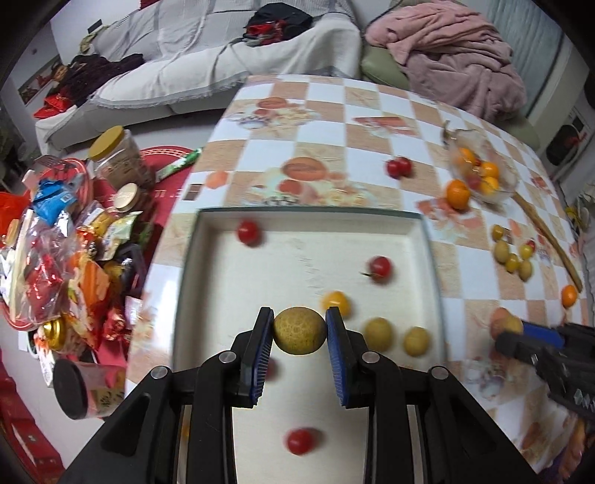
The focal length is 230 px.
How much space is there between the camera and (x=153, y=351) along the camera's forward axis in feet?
0.553

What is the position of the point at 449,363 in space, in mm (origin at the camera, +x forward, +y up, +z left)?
(166, -103, -142)

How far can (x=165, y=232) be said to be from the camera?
0.221 metres

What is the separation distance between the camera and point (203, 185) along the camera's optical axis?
0.245m

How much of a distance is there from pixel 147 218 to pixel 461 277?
1.905 feet

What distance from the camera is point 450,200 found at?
0.229 m

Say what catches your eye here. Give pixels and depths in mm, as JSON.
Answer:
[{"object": "checkered worktop", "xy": [327, 108], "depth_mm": 316}, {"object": "white tray", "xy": [427, 238], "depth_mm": 182}, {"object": "tan longan", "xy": [300, 330], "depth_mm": 106}]

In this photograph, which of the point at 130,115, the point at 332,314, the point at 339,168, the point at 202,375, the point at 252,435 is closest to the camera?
the point at 202,375

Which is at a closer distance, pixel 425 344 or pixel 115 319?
pixel 425 344

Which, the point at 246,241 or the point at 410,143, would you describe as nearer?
the point at 246,241

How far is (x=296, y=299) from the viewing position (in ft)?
0.620

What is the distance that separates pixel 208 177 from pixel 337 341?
241 millimetres

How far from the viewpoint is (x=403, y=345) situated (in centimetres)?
16.2

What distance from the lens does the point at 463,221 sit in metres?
0.231

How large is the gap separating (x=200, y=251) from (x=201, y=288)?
0.033 metres

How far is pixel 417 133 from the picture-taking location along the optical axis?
0.984ft

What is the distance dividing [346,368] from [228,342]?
128 millimetres

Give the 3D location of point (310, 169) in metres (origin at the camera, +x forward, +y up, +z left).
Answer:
(0.254, 0.098, -0.012)
